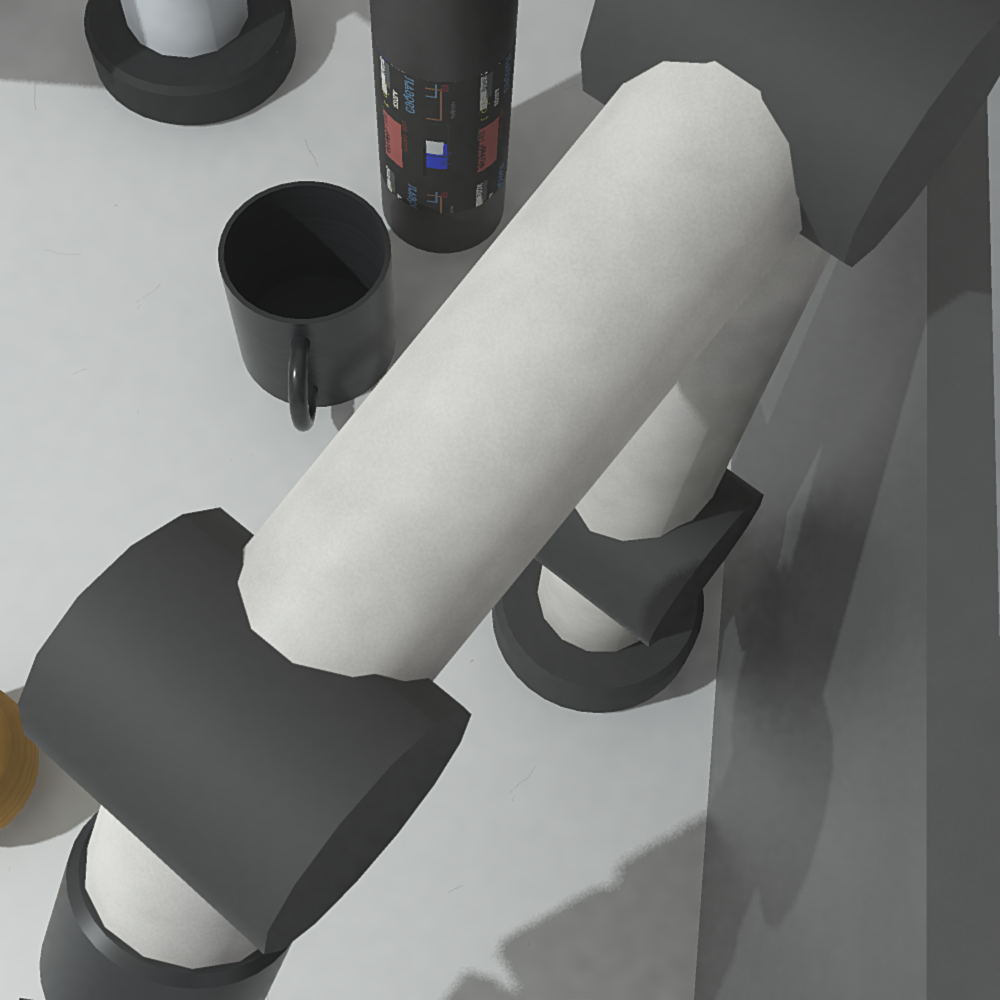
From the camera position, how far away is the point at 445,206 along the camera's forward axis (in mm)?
789

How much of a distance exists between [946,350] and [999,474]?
1239mm

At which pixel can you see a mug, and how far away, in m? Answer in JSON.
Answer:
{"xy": [310, 277], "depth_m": 0.815}

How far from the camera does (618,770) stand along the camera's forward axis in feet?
2.30

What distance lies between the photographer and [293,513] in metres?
0.36

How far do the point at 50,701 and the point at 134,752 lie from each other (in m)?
0.03

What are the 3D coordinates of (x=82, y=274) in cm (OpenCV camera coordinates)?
(-25.0, -13.5, 81.4)

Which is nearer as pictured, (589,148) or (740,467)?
(589,148)

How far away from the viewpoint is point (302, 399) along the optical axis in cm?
71.0

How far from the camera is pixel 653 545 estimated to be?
1.853 ft

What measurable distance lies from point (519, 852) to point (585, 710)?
8.0cm

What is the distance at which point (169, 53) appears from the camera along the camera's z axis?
0.84 m

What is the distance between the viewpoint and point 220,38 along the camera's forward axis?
841 millimetres

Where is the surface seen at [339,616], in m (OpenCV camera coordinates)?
(-0.041, 0.030, 0.347)

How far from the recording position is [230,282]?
27.99 inches

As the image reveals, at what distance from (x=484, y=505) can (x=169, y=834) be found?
0.12 meters

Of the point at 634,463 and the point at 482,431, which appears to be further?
the point at 634,463

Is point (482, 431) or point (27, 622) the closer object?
point (482, 431)
